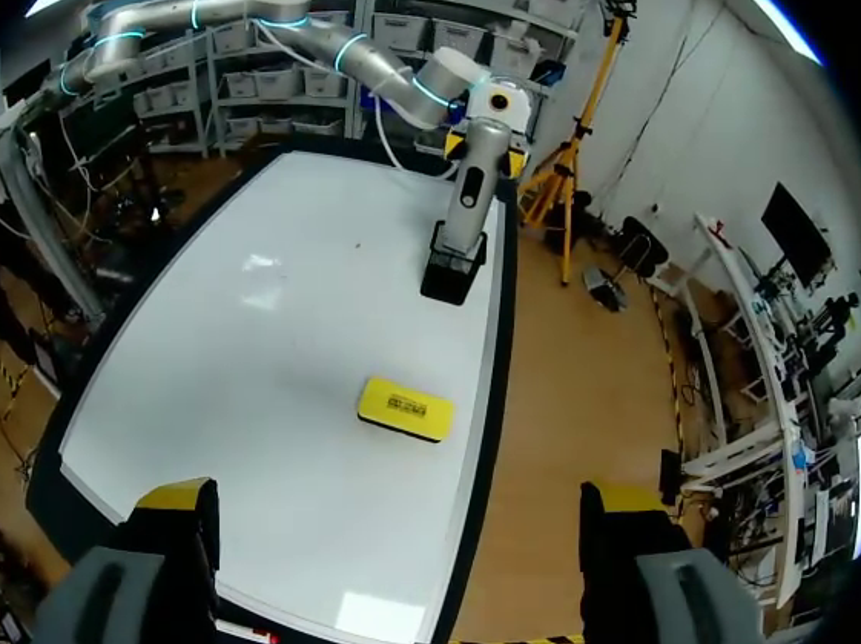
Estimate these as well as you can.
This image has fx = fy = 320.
1. What's the actual width across the yellow eraser at (393, 407)?
A: 82 mm B: 54 mm C: 35 mm D: 23 mm
B: 54 mm
2. What's the range from the camera to the yellow eraser at (393, 407)?
A: 376 mm B: 938 mm C: 594 mm D: 1481 mm
A: 376 mm
3. Please estimate the real-world length of the yellow eraser at (393, 407), taking its longest visible dimension.
A: 224 mm B: 111 mm
B: 111 mm
